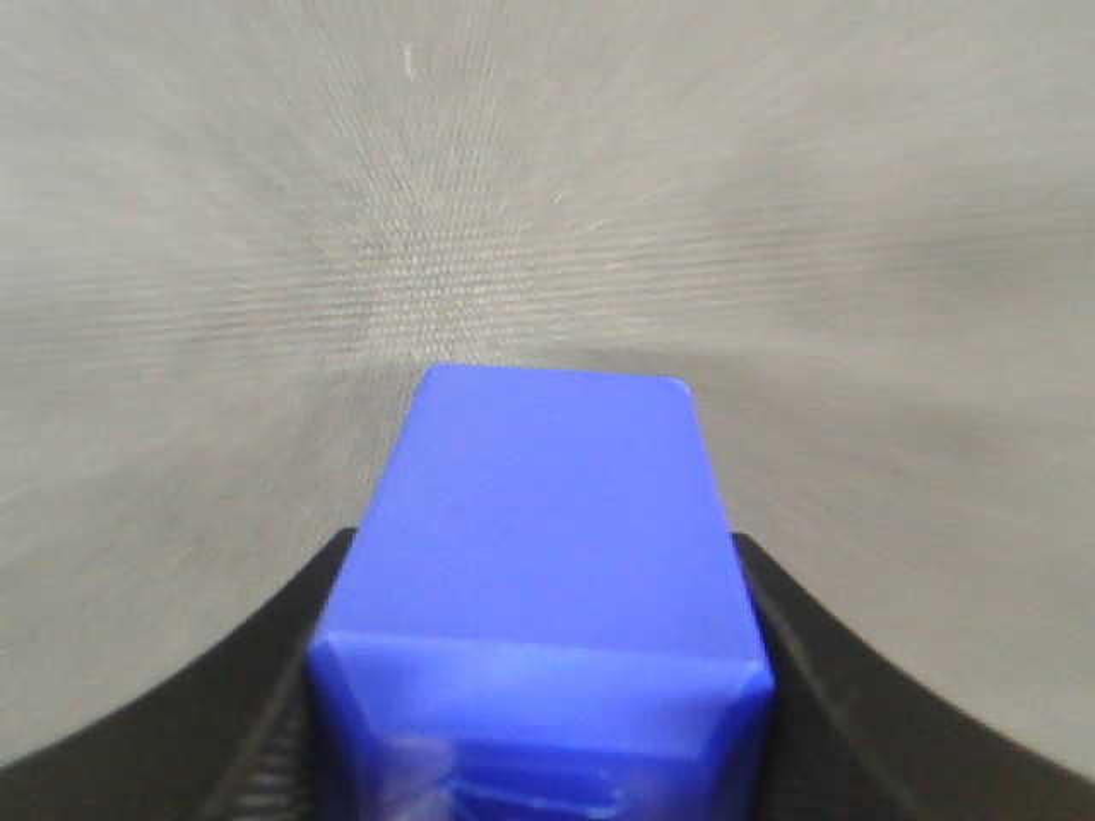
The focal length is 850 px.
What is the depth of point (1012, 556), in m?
0.222
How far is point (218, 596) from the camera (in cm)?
22.9
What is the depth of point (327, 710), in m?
0.083
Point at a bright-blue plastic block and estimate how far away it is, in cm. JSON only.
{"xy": [538, 650], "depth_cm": 7.9}
